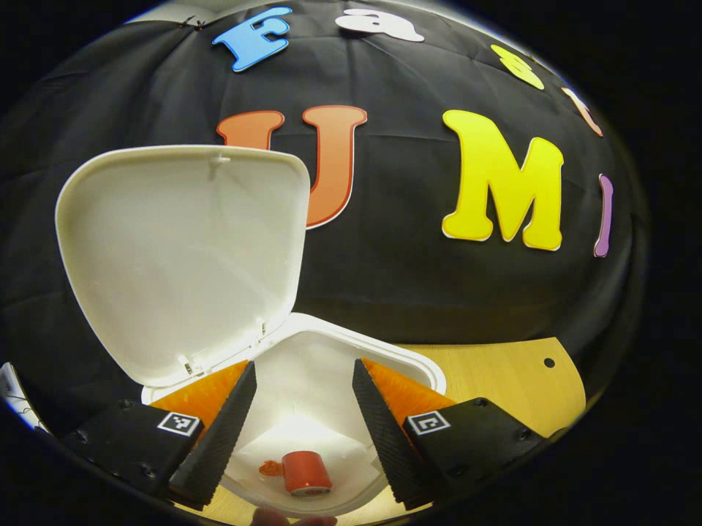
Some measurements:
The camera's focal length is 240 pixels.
Would you say the lid @ [183, 256] or the point at [377, 437] is farther from the camera?
=> My answer is the lid @ [183, 256].
What's the z-distance of the bin @ [311, 365] from the camera?
=> Roughly 24.6cm from the viewpoint.
What's the depth of the point at [140, 209] in this frame?
=> Depth: 7.8cm.
